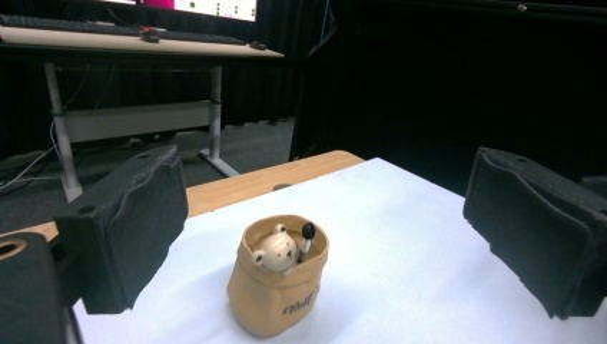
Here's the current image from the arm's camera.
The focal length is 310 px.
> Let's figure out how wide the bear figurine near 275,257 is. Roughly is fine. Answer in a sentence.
The real width of the bear figurine near 275,257 is roughly 3 centimeters.
